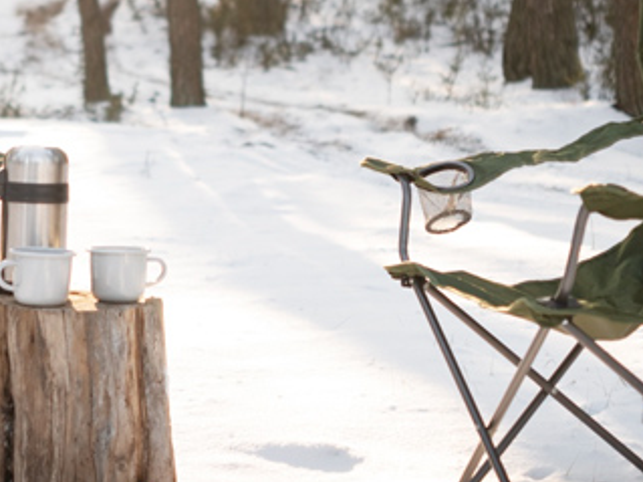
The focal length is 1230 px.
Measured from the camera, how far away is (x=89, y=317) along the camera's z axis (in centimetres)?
199

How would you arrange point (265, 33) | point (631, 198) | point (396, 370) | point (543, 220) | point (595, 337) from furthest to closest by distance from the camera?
point (265, 33) > point (543, 220) > point (396, 370) > point (595, 337) > point (631, 198)

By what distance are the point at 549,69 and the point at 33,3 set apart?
28.2 ft

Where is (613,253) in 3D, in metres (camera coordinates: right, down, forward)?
(0.61, 0.02, 2.65)

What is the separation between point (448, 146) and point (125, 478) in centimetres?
600

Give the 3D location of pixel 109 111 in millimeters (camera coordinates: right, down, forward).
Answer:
(-1659, -1011, 9549)

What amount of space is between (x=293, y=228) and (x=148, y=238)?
62 centimetres

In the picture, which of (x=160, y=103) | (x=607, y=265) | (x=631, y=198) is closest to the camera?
(x=631, y=198)

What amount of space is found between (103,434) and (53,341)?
17cm

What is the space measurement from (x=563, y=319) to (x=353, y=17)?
483 inches

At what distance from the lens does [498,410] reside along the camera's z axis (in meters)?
2.23

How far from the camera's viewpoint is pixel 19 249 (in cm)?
203

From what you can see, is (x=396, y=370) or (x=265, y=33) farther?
(x=265, y=33)

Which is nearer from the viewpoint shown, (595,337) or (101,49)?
(595,337)

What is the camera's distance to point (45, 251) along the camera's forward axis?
2033 mm

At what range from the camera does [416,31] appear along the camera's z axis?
515 inches

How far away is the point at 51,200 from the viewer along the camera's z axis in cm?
219

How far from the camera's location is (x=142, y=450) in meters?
2.04

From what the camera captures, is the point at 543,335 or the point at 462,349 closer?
the point at 543,335

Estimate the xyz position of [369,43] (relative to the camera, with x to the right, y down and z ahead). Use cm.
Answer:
(50, -205, 1281)

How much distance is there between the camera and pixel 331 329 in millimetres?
3625

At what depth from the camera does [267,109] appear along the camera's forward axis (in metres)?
9.85

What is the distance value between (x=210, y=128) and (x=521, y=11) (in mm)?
3063
